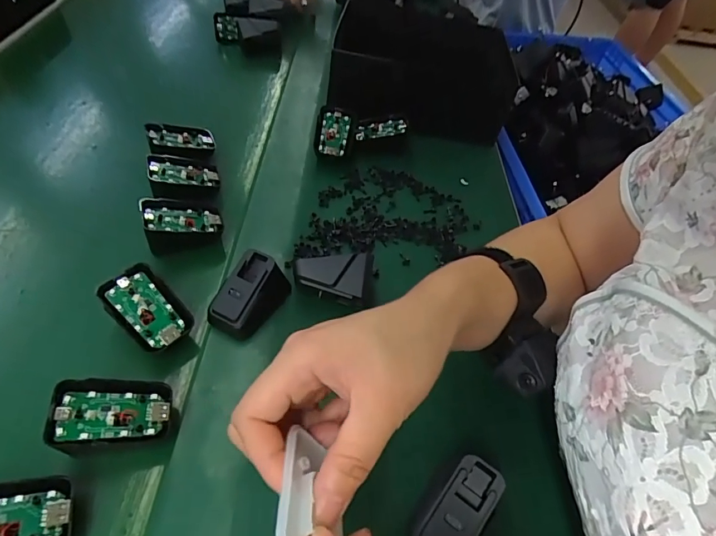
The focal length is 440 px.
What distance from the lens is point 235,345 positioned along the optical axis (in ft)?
1.149

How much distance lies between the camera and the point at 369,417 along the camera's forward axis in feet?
0.647

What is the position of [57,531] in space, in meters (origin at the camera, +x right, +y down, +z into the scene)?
(-0.170, 0.149, 0.250)

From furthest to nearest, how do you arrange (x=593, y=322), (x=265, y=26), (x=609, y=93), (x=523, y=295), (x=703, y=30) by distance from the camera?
(x=703, y=30), (x=609, y=93), (x=265, y=26), (x=523, y=295), (x=593, y=322)

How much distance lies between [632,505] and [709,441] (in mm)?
39

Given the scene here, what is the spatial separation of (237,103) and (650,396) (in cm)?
79.7

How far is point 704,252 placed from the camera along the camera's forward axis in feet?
0.676

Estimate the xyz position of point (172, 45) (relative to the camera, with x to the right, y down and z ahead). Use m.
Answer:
(-0.304, -0.365, 0.725)

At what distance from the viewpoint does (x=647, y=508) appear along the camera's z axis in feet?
0.560

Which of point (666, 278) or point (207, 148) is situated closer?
point (666, 278)

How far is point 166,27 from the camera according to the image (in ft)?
2.274

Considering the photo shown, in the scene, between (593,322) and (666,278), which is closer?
(666,278)

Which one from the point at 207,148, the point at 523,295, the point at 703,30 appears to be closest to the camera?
the point at 523,295

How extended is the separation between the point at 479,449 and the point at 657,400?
15.6 centimetres

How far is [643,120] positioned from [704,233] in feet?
2.047

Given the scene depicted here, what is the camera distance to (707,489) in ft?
0.537

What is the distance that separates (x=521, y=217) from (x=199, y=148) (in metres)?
0.445

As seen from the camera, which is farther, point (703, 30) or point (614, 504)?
point (703, 30)

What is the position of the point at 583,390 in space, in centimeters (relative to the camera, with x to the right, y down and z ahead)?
(11.2, 6.1, 22.0)

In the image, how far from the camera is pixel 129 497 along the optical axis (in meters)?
0.284

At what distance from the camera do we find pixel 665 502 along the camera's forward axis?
0.167 meters

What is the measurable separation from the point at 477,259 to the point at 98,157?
44.8 centimetres

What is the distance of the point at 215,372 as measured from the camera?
13.08 inches
